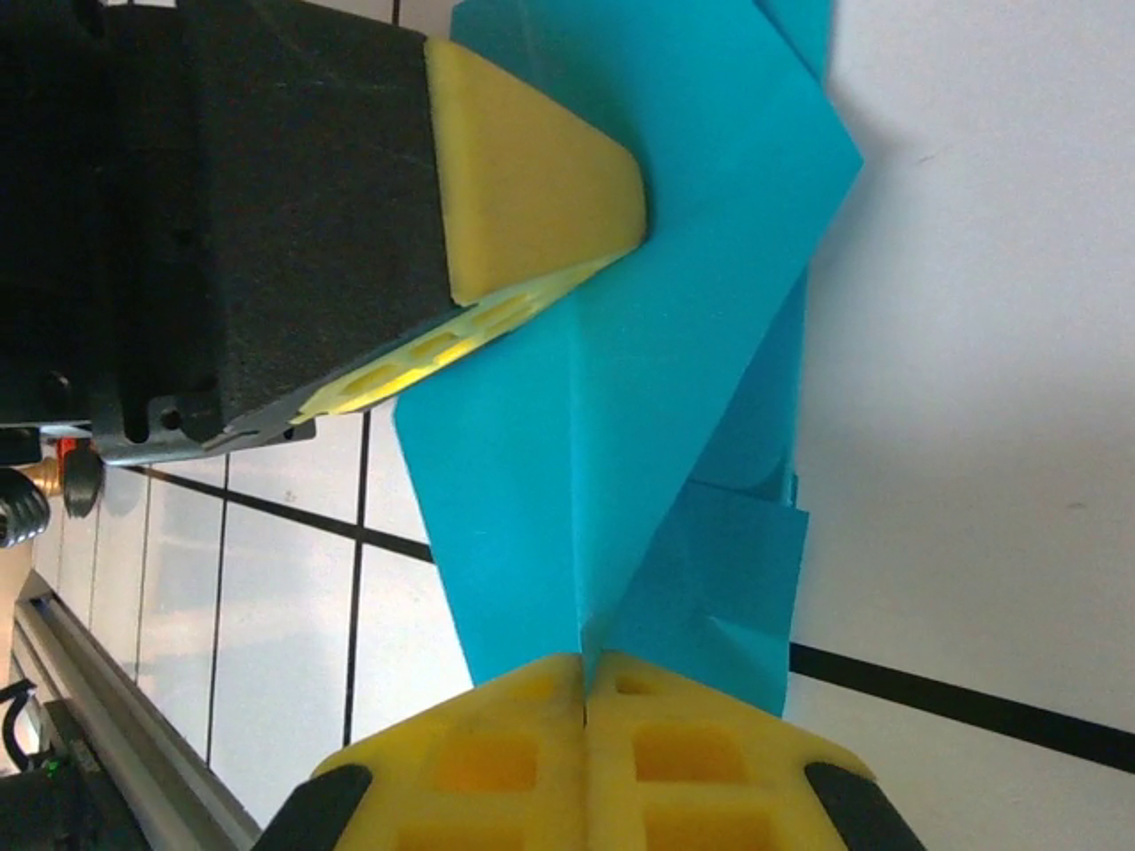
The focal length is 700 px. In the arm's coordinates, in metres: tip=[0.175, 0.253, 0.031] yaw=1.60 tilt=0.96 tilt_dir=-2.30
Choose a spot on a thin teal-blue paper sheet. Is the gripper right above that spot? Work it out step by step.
Thin teal-blue paper sheet: at (600, 460)
Where the gripper would land: (669, 670)
Gap right in the image ≈ -0.010 m
Gap up in the image ≈ 0.032 m
Image right, in the arm's axes = (cos(yaw), sin(yaw)) = (cos(1.60), sin(1.60)) = (-0.029, 1.000)
Image up, in the arm's axes = (-sin(yaw), cos(yaw)) = (-1.000, -0.029)
Move = gap right × image right + gap up × image up = -0.010 × (-0.029, 1.000) + 0.032 × (-1.000, -0.029) = (-0.032, -0.011) m
Target = tip + move = (0.175, 0.253) + (-0.032, -0.011) = (0.143, 0.242) m
Distance to move = √((-0.032)² + (-0.011)²) = 0.034 m
Lined up (within 0.02 m)? 0.034 ≥ 0.02, so no
